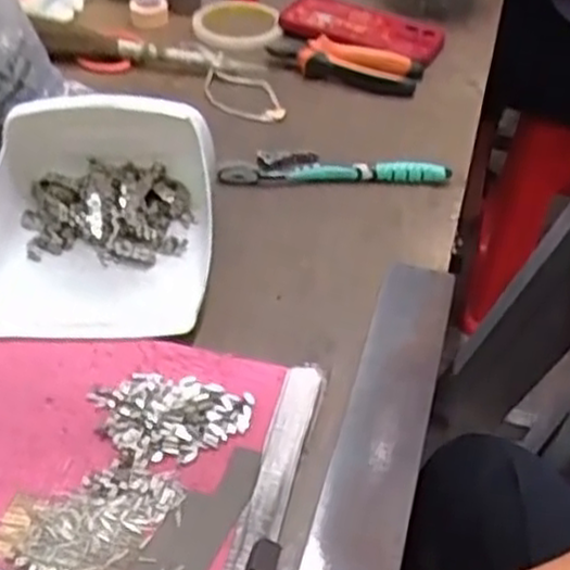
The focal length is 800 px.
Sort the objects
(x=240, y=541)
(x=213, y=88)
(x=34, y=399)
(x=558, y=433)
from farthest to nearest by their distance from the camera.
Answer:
(x=213, y=88) > (x=558, y=433) > (x=34, y=399) > (x=240, y=541)

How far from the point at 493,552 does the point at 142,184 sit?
41.4cm

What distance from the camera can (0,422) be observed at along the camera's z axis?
1.523 ft

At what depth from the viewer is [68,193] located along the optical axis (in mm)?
596

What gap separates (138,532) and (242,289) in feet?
0.632

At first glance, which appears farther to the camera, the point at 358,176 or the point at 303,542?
the point at 358,176

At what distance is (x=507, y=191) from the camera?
1402 mm

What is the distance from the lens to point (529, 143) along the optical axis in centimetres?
128.3

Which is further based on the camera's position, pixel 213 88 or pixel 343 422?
pixel 213 88

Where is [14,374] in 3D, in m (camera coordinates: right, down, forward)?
(-0.161, 0.053, 0.487)

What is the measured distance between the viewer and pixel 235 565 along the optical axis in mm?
400

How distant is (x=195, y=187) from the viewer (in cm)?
61.0

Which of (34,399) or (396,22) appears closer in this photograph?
(34,399)

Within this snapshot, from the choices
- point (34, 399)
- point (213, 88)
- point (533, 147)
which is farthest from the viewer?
point (533, 147)

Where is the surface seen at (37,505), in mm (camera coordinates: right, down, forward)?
(-128, 114, 424)

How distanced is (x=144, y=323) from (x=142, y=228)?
0.291 feet

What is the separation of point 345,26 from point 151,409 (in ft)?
1.791

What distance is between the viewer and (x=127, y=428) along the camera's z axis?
456mm

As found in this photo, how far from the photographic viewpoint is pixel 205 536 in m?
0.411

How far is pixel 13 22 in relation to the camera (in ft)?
2.123

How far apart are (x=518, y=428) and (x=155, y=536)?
828mm

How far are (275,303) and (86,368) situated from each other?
0.133 metres

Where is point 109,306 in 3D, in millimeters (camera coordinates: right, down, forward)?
(-115, 14, 533)
